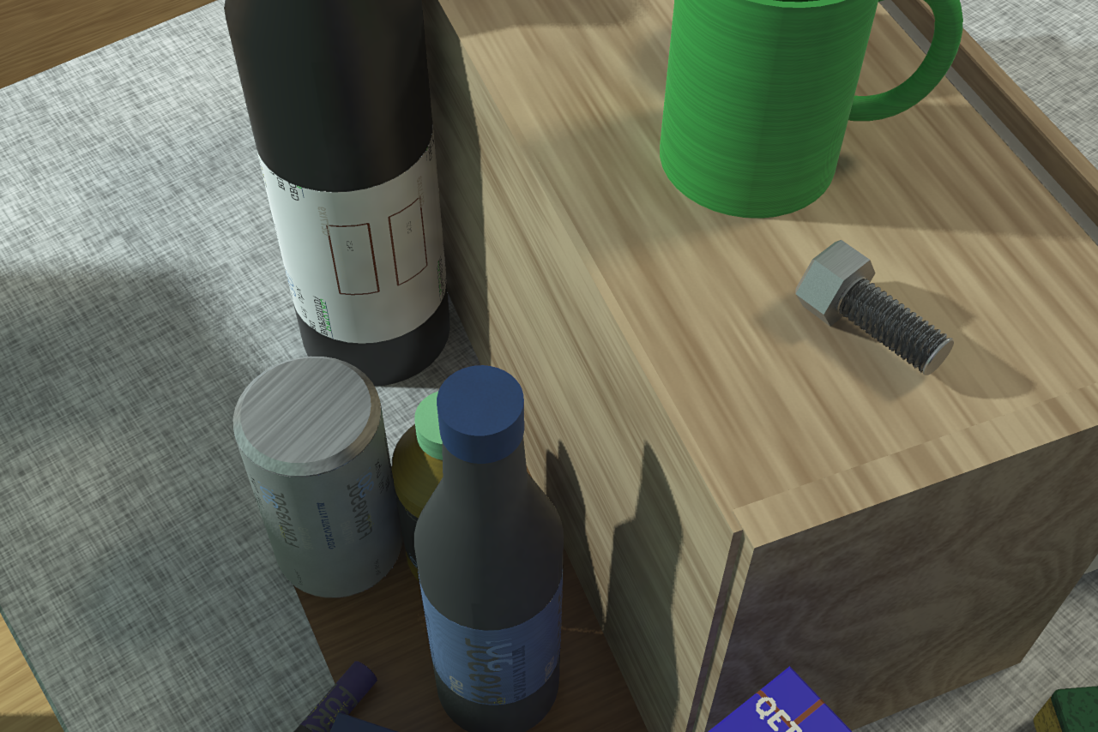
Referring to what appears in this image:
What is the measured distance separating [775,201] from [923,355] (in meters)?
0.090

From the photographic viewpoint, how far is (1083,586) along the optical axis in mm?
648

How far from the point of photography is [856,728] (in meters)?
0.600

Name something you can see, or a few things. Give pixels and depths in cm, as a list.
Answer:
- bolt (868, 307): 43.6 cm

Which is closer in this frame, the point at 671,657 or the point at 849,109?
the point at 849,109

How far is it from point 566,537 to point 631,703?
90 millimetres

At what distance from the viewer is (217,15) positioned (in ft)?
3.057

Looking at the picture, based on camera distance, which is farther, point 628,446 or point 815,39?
point 628,446

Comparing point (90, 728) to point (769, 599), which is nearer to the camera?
point (769, 599)

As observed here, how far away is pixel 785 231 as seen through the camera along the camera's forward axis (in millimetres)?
482

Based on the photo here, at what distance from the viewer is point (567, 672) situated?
0.617 meters

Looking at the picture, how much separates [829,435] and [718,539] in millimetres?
52

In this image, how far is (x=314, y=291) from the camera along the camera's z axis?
2.184 feet

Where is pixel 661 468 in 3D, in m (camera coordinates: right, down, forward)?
(0.041, 0.037, 0.454)

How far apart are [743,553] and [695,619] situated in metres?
0.071

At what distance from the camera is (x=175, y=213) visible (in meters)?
0.807

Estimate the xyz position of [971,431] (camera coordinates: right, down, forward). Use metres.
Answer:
(0.142, 0.022, 0.425)

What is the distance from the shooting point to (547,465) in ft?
2.096
